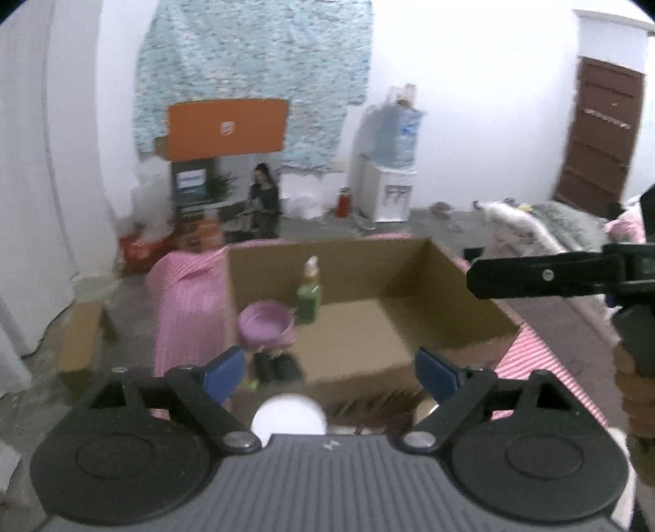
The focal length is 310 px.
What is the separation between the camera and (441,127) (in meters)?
1.82

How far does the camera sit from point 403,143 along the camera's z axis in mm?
1628

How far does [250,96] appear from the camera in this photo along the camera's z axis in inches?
56.84

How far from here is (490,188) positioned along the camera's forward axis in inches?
87.25

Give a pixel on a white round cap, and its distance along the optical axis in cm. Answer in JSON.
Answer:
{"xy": [289, 422], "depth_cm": 19.3}

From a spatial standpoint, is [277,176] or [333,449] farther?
[277,176]

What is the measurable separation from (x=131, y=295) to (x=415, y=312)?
113.9 cm

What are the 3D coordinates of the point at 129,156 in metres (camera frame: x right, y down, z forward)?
(-1.072, -0.640, 1.257)

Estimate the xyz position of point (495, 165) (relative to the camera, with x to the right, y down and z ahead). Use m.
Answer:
(1.341, -0.918, 2.100)

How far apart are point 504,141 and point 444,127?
2.073 ft

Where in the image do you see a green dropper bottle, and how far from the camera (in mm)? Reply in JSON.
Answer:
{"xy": [309, 293], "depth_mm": 397}

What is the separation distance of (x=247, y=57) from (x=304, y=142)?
63.7 centimetres

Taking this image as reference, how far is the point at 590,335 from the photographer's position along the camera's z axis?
504 mm

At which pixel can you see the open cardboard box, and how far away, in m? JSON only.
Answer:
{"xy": [450, 295], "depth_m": 0.419}

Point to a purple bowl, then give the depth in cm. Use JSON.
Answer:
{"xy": [266, 327], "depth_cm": 40.1}

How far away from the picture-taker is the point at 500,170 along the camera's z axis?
2.13m

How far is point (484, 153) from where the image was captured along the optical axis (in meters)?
2.02

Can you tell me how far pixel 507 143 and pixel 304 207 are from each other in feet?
5.77

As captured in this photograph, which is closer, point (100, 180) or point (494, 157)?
point (100, 180)

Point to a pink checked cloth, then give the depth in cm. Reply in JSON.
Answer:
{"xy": [528, 348], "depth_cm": 42.6}

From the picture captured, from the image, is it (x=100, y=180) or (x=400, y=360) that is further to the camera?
(x=100, y=180)

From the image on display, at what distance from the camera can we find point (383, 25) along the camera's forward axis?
4.439 ft
